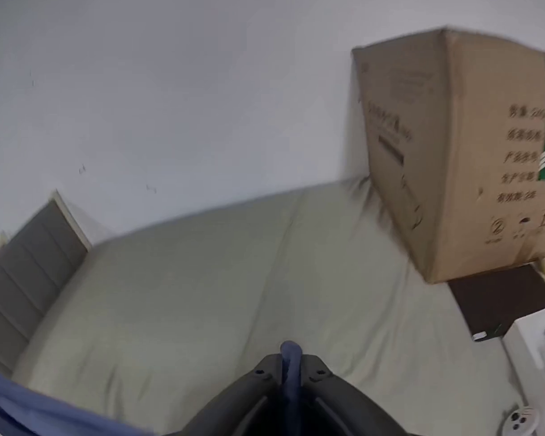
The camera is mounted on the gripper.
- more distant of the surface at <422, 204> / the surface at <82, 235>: the surface at <82, 235>
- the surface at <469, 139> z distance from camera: 31.3 centimetres
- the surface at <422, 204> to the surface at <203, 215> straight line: 84.5 centimetres
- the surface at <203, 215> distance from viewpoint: 106.3 centimetres
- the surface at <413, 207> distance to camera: 53.7 centimetres
